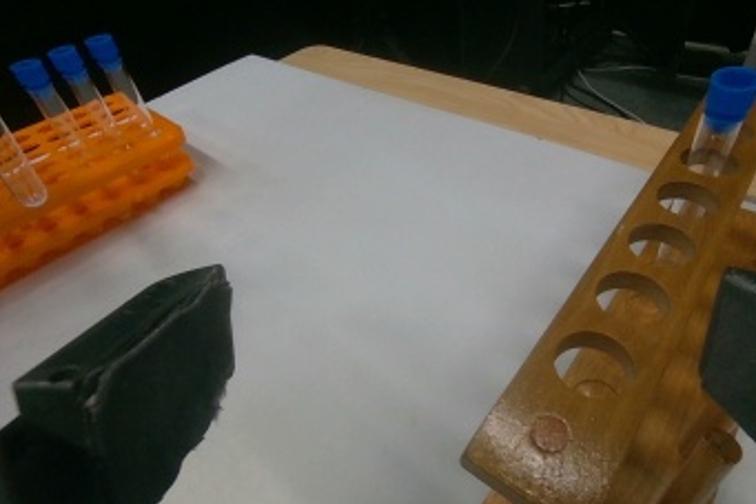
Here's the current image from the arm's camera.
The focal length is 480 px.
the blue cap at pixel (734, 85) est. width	16 mm
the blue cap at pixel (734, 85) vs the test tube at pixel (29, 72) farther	The test tube
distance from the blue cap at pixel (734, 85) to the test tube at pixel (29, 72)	369 mm
